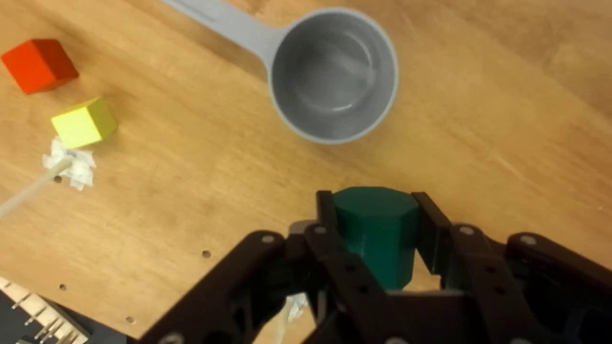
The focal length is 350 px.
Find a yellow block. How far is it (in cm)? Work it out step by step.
Position in the image: (83, 124)
Edges: (76, 106), (94, 143)
Size in the image = √((94 - 76)² + (143 - 106)²) = 41 px
True size ≈ 3.2 cm
Distance from the camera = focal length · true size / size in the image = 350 · 3.2 / 41 = 27.3 cm
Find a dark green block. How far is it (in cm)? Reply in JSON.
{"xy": [379, 239], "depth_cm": 14.0}
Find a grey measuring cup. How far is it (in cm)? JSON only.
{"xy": [330, 133], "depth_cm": 25.7}
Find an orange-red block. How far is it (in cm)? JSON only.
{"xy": [35, 67], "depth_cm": 27.2}
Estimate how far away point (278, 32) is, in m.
0.222
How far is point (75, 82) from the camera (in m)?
0.304
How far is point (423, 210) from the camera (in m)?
0.149
